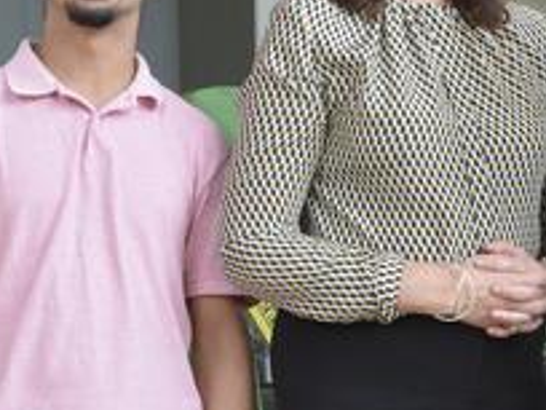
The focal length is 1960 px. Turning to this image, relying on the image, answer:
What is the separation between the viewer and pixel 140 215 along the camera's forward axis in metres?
2.43

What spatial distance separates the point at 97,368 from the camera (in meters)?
2.37

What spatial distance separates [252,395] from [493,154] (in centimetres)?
45

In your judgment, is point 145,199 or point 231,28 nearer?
point 145,199

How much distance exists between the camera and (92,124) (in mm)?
2458

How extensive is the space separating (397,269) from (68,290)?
16.3 inches

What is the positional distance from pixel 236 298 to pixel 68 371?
258mm

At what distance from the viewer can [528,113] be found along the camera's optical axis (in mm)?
2471

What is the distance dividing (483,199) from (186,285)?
1.31 feet

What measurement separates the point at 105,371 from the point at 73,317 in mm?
76

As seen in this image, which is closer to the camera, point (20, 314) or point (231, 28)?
point (20, 314)

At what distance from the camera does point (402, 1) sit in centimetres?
243

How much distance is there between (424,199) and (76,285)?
43 centimetres

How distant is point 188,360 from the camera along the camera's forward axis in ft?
8.19

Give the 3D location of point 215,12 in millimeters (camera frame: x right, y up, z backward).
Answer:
(-315, 1055, -10750)

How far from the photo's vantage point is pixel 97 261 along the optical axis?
2403 mm

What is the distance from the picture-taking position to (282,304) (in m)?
2.28

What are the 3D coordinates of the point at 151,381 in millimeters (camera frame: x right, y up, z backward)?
(-149, -216, -2398)

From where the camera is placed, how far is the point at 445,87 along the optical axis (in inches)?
94.9

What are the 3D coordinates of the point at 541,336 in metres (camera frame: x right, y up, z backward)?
(0.33, -0.16, -2.40)

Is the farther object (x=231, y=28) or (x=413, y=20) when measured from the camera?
(x=231, y=28)
